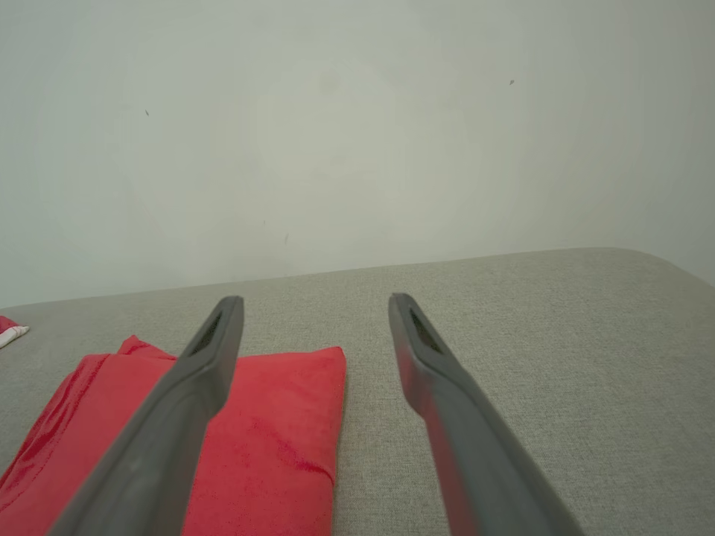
Seen from the camera, the spot at 10,484 lies at a depth of 189 mm.
The spot at 425,36 has a depth from the camera of 539 mm.
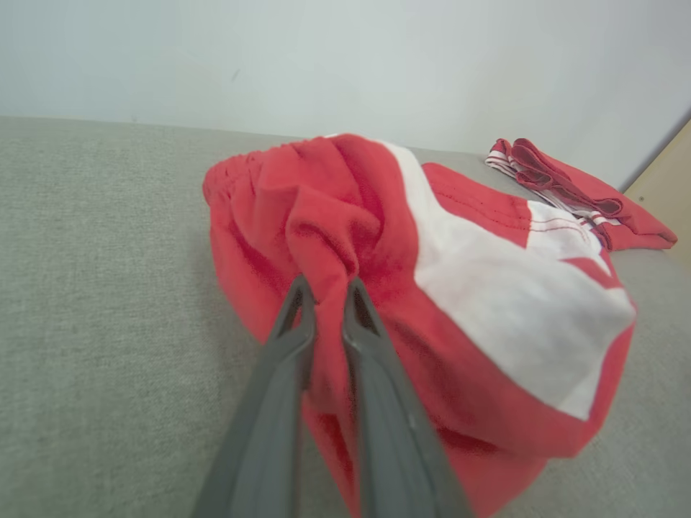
Seen from the camera, the spot at 49,454 lies at a depth of 92 mm.
The spot at 151,408 has a depth from the camera of 112 mm.
